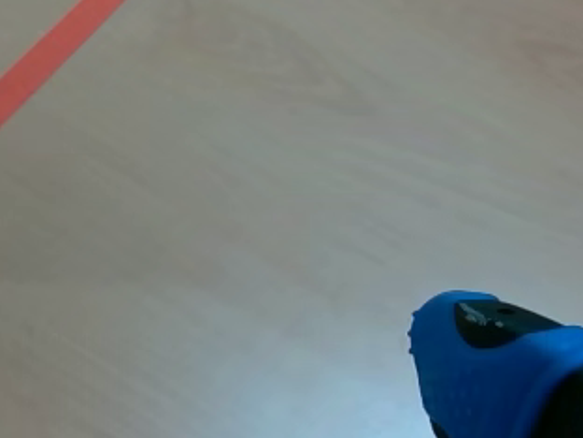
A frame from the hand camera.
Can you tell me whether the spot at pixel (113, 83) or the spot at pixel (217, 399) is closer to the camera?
spot at pixel (217, 399)
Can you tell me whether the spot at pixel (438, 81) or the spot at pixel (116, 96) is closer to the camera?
spot at pixel (116, 96)
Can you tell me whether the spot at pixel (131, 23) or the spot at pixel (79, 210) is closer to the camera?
spot at pixel (79, 210)
